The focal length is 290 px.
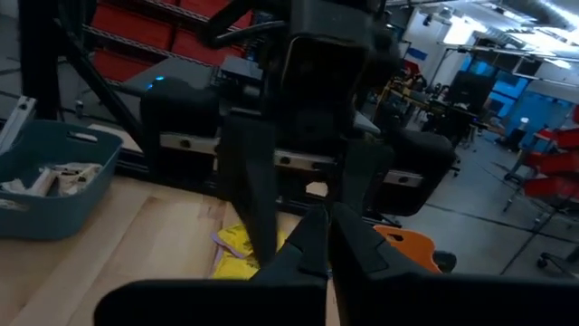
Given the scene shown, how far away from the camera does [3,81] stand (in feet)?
8.572

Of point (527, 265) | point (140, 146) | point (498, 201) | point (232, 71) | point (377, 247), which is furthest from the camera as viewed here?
point (498, 201)

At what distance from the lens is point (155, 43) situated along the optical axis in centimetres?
229.9

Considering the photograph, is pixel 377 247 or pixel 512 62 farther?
pixel 512 62

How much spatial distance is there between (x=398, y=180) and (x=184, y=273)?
0.333 metres

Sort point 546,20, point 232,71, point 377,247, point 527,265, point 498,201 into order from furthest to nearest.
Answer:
1. point 546,20
2. point 498,201
3. point 527,265
4. point 232,71
5. point 377,247

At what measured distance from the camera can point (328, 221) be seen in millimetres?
90

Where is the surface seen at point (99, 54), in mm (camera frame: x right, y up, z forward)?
(-1521, 867, 2303)

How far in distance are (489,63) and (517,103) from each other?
775mm

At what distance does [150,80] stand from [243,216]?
34.02 inches

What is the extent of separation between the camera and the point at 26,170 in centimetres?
46.2

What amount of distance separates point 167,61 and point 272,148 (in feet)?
3.964

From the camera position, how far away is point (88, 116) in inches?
88.75

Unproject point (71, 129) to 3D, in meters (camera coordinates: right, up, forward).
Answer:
(-0.375, 0.059, 0.496)

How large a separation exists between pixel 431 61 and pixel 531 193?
256.2 cm

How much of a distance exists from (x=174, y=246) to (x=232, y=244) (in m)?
0.087

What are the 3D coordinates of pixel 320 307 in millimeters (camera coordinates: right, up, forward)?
(4, -18, 36)

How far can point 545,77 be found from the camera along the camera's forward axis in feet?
14.494

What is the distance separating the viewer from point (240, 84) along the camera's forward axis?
0.957m

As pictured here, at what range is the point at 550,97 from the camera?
4.283 metres

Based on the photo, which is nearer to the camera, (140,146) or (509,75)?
(140,146)

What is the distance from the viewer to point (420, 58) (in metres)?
4.977

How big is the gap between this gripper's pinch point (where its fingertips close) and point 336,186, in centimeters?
6.1

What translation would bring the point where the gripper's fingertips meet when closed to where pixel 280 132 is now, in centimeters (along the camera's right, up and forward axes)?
(-1.7, 3.8, 7.3)

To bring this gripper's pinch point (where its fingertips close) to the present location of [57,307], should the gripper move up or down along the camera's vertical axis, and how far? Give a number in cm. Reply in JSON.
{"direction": "down", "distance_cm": 13.4}

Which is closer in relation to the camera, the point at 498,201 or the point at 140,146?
the point at 140,146

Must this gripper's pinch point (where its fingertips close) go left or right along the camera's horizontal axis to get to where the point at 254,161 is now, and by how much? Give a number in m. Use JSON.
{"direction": "left", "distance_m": 0.030}
